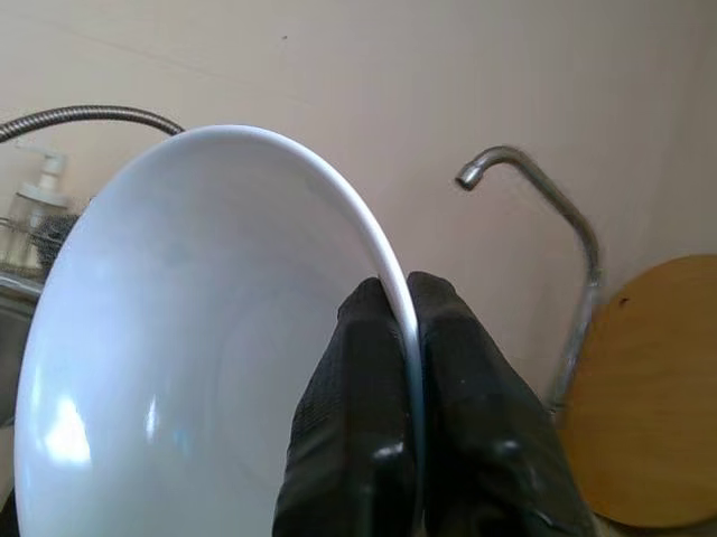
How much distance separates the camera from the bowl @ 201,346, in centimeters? 15 cm
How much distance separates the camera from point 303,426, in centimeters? 6 cm
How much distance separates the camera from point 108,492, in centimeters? 15 cm
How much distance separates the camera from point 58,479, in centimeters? 15 cm
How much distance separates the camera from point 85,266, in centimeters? 15 cm
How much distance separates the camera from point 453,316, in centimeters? 7 cm
